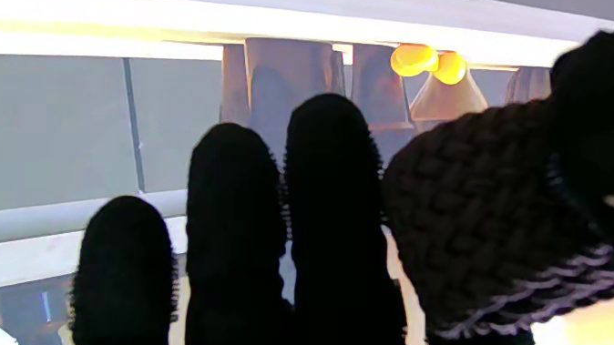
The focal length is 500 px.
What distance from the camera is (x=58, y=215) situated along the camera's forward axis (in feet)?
1.021

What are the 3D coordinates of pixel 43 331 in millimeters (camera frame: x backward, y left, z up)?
(-308, 163, -99)

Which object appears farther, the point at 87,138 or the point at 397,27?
the point at 397,27

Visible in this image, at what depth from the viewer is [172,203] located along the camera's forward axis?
1.139ft

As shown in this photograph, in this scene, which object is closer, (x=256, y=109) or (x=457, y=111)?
(x=256, y=109)

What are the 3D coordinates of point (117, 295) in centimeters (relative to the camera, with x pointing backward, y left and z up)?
(-10.0, 3.8, -2.5)

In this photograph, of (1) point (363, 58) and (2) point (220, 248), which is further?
(1) point (363, 58)

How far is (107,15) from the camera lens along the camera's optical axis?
0.323 meters

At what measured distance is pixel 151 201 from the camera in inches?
13.39

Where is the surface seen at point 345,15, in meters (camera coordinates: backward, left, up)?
(-0.417, -0.033, 0.125)

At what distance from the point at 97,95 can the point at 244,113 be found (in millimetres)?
98

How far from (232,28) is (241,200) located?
0.942 ft

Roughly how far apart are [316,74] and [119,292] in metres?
0.324

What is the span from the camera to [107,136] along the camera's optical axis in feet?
1.064

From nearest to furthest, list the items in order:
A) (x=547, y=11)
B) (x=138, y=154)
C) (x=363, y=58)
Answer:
(x=138, y=154), (x=363, y=58), (x=547, y=11)

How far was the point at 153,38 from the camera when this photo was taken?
0.337 metres

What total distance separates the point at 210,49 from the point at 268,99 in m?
0.054

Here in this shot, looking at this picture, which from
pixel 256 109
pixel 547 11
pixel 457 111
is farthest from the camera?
pixel 547 11

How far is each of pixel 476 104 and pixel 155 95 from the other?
1.059 feet

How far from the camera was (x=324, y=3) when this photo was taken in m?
0.407

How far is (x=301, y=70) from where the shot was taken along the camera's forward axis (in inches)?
15.61

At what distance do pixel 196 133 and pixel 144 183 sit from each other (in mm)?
49

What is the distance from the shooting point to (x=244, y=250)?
0.099 metres
